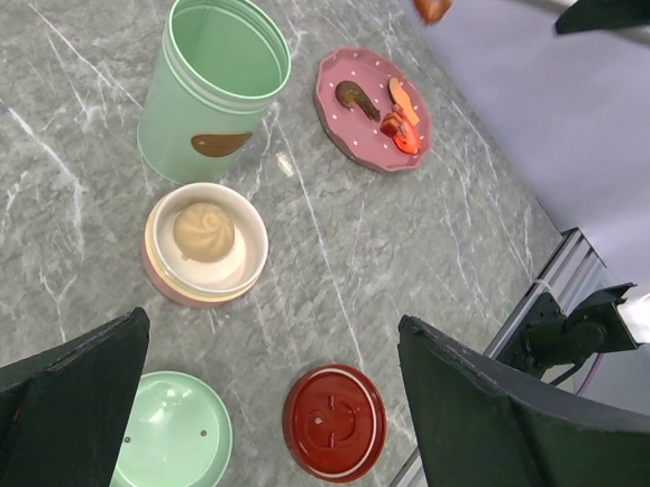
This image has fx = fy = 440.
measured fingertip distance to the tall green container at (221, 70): 36.0 centimetres
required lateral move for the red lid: Right
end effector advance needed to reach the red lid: 10.0 centimetres
